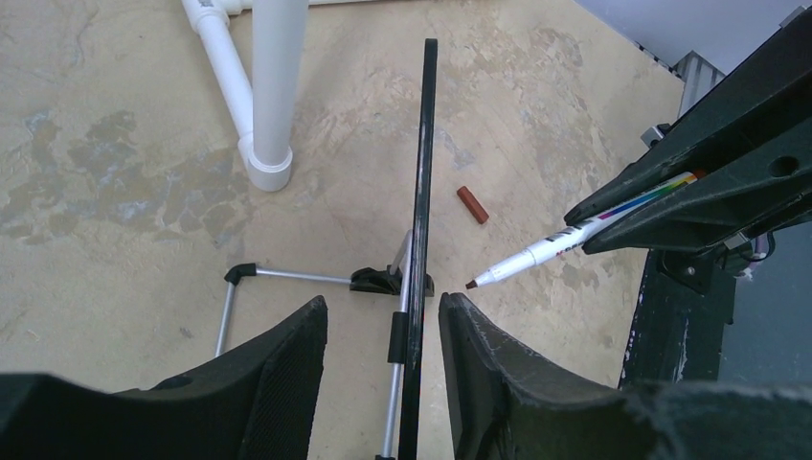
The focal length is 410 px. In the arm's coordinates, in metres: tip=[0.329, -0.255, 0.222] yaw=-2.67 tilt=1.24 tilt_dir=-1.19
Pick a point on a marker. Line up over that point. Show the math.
Marker: at (559, 243)
Where the gripper would land: (331, 356)
Error right in the image ≈ 0.079 m
Error up in the image ≈ 0.033 m
Image right, in the arm's axes = (cos(yaw), sin(yaw)) = (cos(-2.67), sin(-2.67)) = (-0.891, -0.454)
Image up, in the arm's axes = (-sin(yaw), cos(yaw)) = (0.454, -0.891)
Move = error right × image right + error up × image up = 0.079 × (-0.891, -0.454) + 0.033 × (0.454, -0.891) = (-0.055, -0.065) m
New position = tip + move = (0.329, -0.255) + (-0.055, -0.065) = (0.274, -0.320) m
Length of the move = √((-0.055)² + (-0.065)²) = 0.085 m
Lined up already (within 0.02 m)? 0.085 ≥ 0.02, so no
